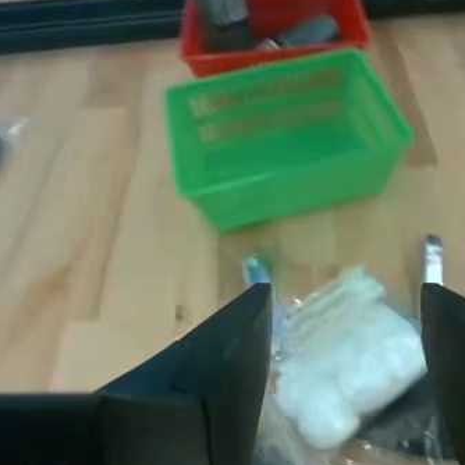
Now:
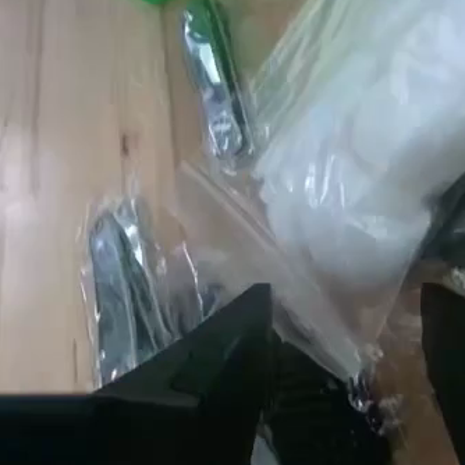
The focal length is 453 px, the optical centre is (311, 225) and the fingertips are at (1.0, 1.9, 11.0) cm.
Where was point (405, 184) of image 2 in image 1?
[353, 404]
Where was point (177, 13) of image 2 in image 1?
[237, 250]
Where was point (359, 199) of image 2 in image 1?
[333, 405]
